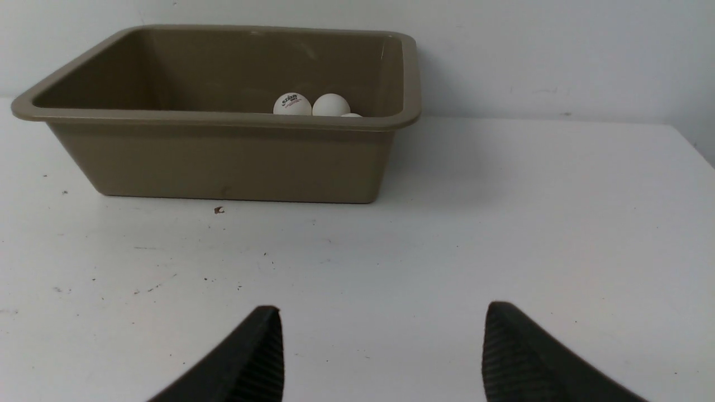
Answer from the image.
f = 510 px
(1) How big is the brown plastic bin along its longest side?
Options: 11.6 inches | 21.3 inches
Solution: 11.6 inches
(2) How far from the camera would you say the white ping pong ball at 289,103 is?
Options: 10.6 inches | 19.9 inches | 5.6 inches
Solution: 19.9 inches
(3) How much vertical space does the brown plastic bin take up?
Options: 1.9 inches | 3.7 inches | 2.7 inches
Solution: 3.7 inches
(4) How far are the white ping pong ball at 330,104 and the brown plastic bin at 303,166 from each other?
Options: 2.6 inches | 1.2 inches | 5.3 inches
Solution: 5.3 inches
